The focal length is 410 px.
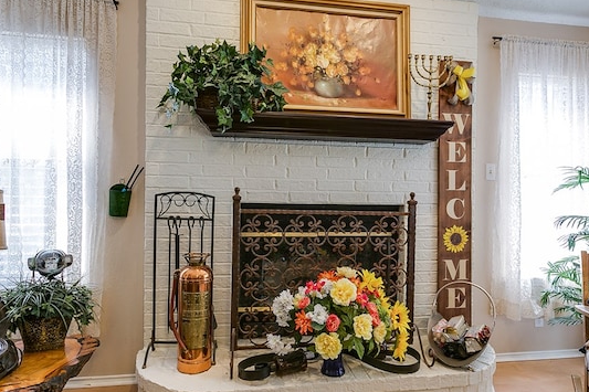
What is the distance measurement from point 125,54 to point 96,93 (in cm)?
32

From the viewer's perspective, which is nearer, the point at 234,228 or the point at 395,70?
the point at 234,228

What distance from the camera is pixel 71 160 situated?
2446 mm

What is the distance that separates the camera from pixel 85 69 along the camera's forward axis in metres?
2.48

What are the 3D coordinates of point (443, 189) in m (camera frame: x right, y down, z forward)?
(1.00, -0.04, 2.77)

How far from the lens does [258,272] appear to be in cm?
254

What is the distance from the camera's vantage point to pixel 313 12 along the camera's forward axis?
2.63 meters

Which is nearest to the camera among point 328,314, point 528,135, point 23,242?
point 328,314

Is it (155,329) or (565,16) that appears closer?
(155,329)

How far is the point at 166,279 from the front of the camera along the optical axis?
248 centimetres

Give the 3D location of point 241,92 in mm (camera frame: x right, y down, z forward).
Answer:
(-285, -558, 2203)

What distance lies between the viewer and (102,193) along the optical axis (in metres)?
2.53

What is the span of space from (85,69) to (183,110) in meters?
0.64

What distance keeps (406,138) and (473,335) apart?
120 cm

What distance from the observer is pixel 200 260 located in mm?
2149

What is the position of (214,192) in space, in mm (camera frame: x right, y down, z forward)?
(-492, -20, 2531)

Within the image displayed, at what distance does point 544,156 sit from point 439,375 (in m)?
1.84

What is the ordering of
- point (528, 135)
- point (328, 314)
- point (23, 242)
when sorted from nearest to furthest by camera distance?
1. point (328, 314)
2. point (23, 242)
3. point (528, 135)

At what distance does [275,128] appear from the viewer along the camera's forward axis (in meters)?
2.40

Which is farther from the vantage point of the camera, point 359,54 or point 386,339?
point 359,54

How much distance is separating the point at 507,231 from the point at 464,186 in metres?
0.51

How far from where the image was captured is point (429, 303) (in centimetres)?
275

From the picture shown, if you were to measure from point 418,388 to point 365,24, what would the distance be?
2200 mm
